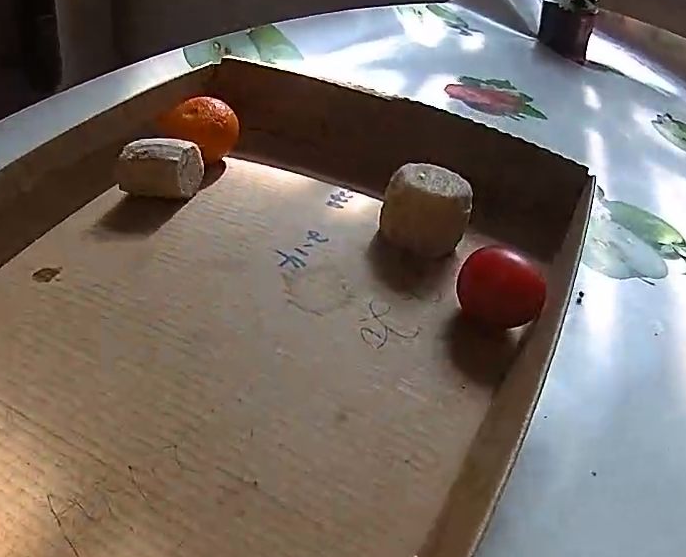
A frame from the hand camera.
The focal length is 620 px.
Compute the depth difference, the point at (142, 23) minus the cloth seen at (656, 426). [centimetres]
159.9 centimeters
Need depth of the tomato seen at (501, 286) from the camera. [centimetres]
20.6 centimeters
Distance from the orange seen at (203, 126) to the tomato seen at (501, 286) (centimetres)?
15.5 centimeters
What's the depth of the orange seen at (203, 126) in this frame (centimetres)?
27.7 centimeters
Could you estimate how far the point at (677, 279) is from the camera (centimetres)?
26.9 centimeters
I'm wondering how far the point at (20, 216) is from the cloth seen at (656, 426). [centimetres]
25.4 centimeters
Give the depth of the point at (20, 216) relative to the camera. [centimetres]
22.7 centimeters
